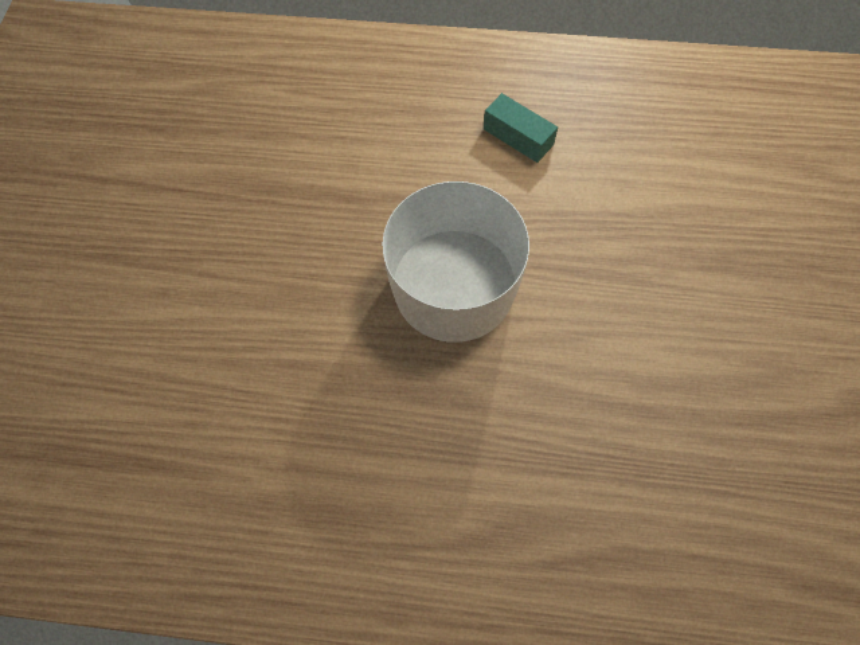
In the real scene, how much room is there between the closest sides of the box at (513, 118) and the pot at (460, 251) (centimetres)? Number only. 14.7
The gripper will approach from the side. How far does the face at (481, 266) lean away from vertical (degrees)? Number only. 90
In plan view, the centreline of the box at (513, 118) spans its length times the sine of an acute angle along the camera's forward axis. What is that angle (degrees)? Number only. 39
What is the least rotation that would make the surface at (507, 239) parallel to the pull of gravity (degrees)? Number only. 4
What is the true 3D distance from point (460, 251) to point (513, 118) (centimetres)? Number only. 21.3
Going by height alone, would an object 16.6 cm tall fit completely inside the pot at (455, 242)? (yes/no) No
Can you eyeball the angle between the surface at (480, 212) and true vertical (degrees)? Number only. 3
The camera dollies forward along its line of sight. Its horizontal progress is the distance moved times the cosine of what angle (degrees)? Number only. 67
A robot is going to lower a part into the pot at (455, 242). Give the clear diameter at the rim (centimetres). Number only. 16.9
